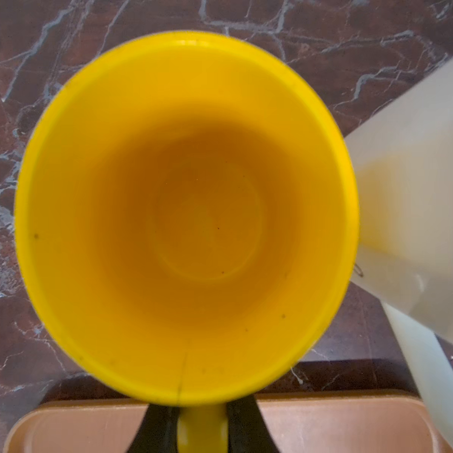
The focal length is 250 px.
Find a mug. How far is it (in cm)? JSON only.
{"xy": [187, 227], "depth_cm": 13.1}
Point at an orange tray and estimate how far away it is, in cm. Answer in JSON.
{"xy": [318, 422], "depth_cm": 15.1}
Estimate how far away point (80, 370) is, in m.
0.166
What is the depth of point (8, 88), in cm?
16.6
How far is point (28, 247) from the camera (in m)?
0.062
